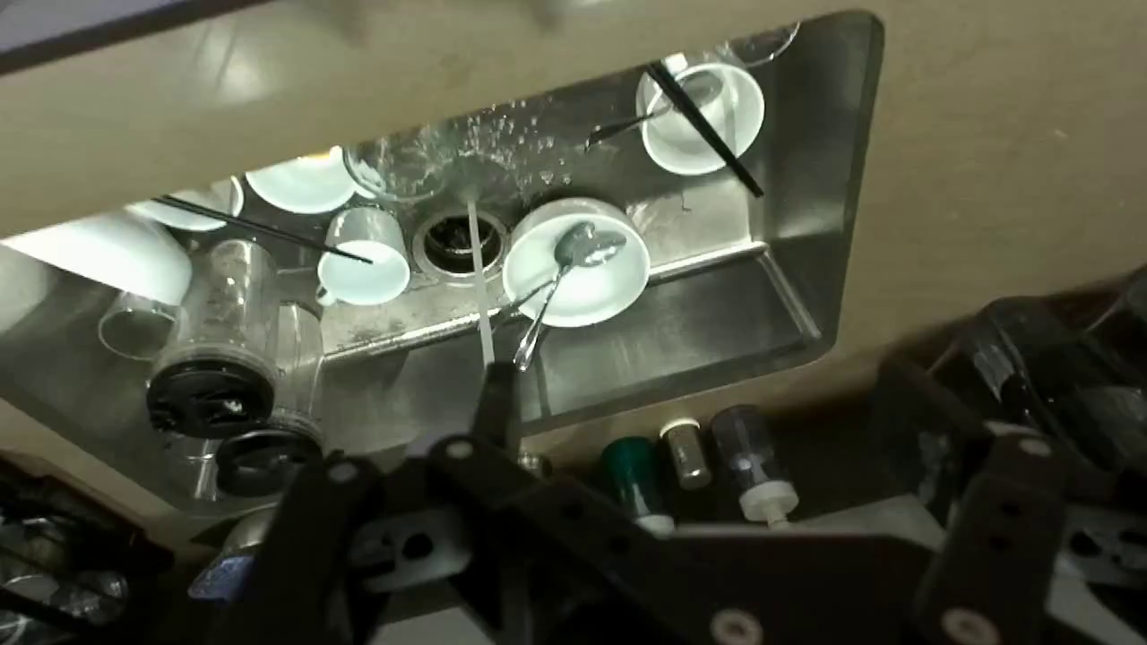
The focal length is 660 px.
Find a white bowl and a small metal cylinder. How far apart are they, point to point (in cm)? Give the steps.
White bowl: pixel (599, 289), depth ≈ 78.7 cm
Small metal cylinder: pixel (678, 431), depth ≈ 75.0 cm
Gap across the image ≈ 18.7 cm
Depth gap = 78.7 - 75.0 = 3.7 cm
Distance = √(gap across the image² + depth gap²) = √(18.7² + 3.7²) = 19.1 cm
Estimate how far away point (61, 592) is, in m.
0.642
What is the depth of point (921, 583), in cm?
7.8
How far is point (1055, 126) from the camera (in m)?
0.535
